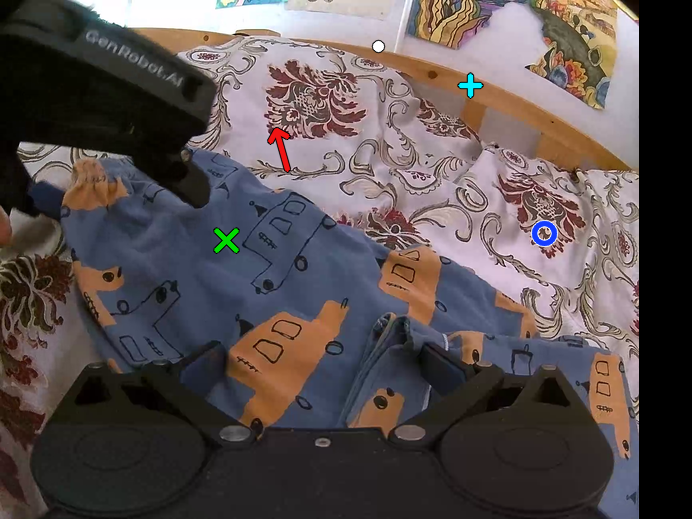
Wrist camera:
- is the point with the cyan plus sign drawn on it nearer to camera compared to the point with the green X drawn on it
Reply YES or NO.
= NO
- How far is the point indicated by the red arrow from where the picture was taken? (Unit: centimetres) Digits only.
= 34.3
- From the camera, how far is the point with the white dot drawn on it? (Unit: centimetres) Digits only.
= 55.1
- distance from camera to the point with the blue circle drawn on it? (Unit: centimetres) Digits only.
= 31.0
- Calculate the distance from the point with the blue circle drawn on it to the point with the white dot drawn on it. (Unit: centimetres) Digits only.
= 57.0
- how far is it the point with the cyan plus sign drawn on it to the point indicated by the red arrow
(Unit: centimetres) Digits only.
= 46.4
